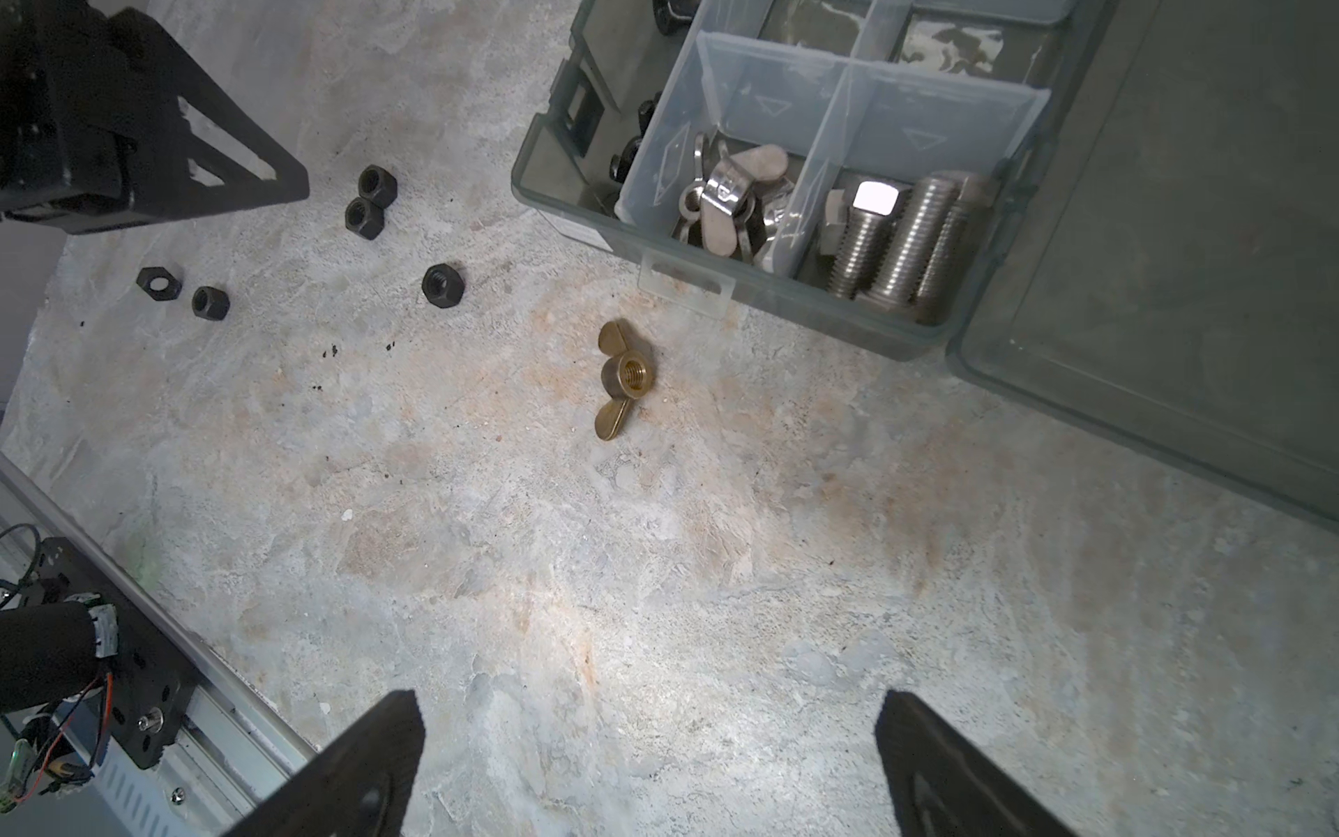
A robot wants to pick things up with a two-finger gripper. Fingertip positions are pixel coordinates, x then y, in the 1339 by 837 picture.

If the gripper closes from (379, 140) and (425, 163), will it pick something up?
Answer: No

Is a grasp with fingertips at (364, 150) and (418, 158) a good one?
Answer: No

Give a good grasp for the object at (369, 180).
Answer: [[361, 262], [387, 149]]

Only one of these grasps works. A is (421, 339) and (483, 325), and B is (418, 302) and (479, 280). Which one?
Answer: B

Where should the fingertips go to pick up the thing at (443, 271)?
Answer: [[432, 324], [464, 254]]

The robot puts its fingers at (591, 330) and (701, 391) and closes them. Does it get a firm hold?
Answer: No

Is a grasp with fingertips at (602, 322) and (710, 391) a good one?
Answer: No

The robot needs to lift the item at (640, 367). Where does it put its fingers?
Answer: [[583, 385], [676, 393]]

